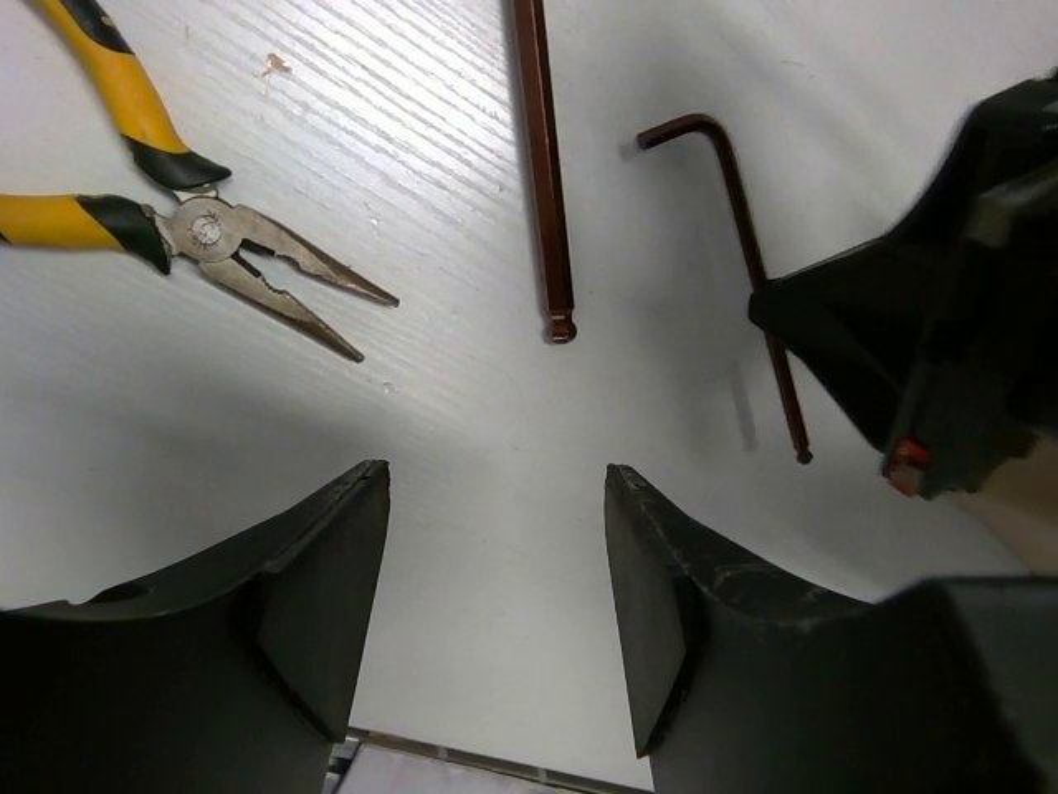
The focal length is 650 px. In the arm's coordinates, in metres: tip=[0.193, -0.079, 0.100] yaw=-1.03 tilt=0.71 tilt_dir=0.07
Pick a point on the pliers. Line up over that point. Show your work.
Pliers: at (207, 230)
Where the gripper would land: (411, 389)
Offset right in the picture ≈ -0.060 m
Offset up in the picture ≈ 0.056 m
Picture right, in the arm's axes = (cos(yaw), sin(yaw)) = (cos(-1.03), sin(-1.03)) = (0.515, -0.857)
Picture up, in the arm's axes = (-sin(yaw), cos(yaw)) = (0.857, 0.515)
Move = offset right × picture right + offset up × picture up = -0.060 × (0.515, -0.857) + 0.056 × (0.857, 0.515) = (0.017, 0.080) m
Target = tip + move = (0.193, -0.079) + (0.017, 0.080) = (0.210, 0.001) m
Length of the move = √(0.017² + 0.080²) = 0.082 m
Lined up before moving (within 0.02 m)? 0.082 ≥ 0.02, so no
